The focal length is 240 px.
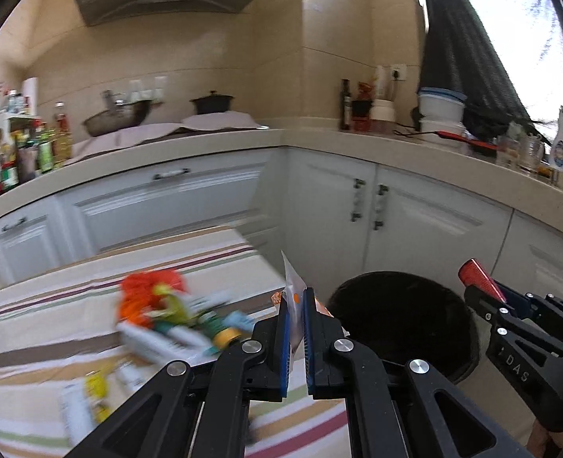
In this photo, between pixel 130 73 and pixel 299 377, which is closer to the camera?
pixel 299 377

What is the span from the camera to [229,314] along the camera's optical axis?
0.862 ft

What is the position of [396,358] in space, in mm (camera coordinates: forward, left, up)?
(433, -250, -283)

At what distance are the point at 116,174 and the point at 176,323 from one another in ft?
1.870

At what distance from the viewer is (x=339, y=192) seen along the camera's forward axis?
2.241 ft

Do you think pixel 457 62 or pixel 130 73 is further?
pixel 130 73

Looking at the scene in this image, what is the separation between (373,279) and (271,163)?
56.7 cm

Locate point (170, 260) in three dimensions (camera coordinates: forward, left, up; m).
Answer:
(0.377, 0.189, -0.051)

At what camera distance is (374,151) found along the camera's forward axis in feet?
1.689

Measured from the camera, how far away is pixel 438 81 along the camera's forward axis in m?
0.745

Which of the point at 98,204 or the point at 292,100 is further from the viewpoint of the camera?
the point at 292,100

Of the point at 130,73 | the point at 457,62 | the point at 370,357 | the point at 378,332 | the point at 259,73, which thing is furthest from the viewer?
the point at 259,73

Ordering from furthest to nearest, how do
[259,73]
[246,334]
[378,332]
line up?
[259,73] > [378,332] > [246,334]

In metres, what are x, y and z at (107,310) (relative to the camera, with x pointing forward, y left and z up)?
(0.256, 0.241, -0.107)

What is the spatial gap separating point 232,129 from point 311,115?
35.7 cm

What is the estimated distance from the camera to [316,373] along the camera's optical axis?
0.215 ft

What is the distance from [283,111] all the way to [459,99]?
0.738m

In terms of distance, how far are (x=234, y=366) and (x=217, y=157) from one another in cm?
74.6

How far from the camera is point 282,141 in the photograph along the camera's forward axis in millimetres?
816

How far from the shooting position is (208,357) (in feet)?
0.666

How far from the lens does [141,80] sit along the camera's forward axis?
2.744 ft

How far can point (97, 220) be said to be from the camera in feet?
1.932

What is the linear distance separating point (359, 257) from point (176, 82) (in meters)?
1.176
